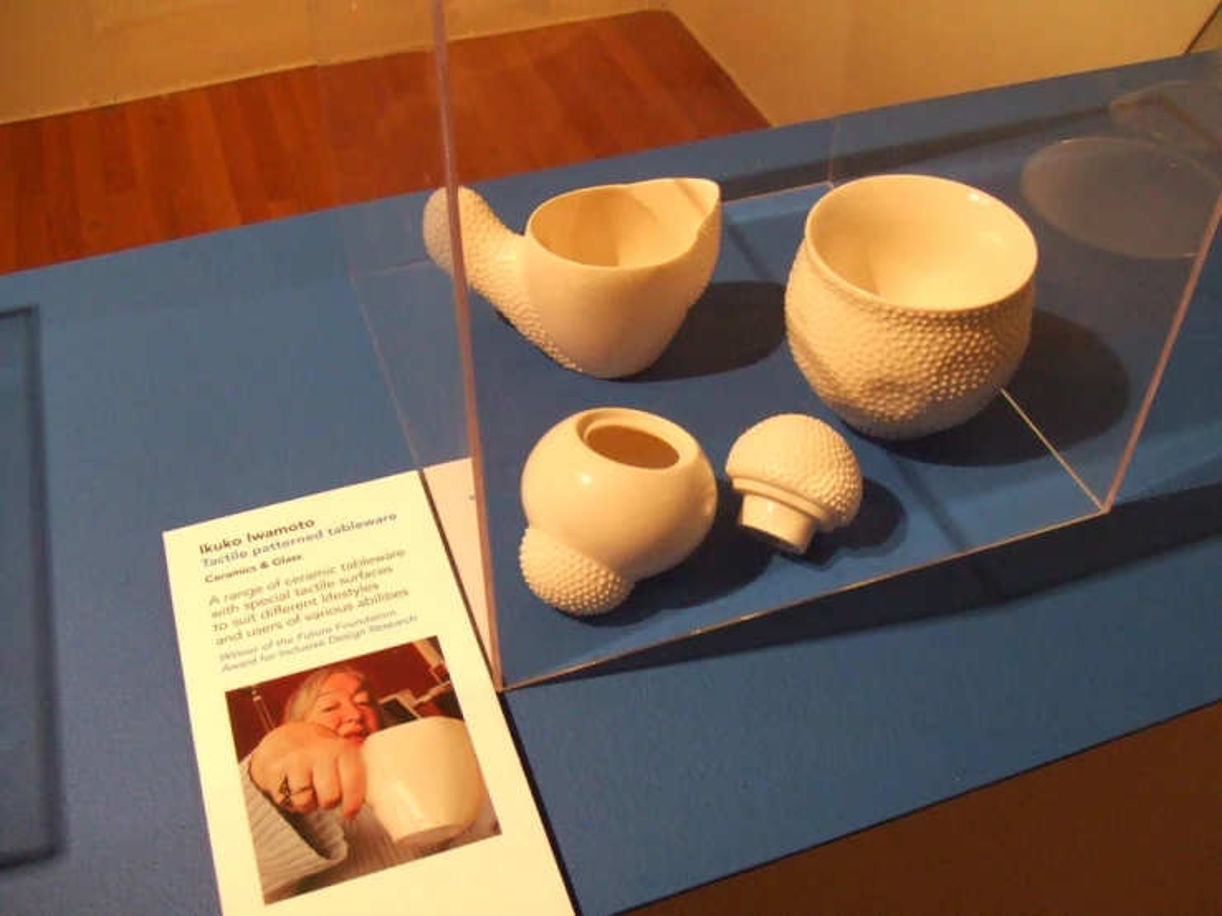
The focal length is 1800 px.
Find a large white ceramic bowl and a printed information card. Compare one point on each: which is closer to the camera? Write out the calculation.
Large white ceramic bowl: pixel (911, 301), depth ≈ 90.0 cm
Printed information card: pixel (351, 715), depth ≈ 79.1 cm
Depths: 79.1 < 90.0
Answer: printed information card
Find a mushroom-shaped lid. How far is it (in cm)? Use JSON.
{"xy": [794, 480], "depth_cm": 80.1}
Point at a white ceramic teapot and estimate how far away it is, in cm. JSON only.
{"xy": [592, 268], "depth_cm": 83.6}
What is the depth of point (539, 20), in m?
0.818
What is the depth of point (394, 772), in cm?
77.1
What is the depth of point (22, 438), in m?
0.909
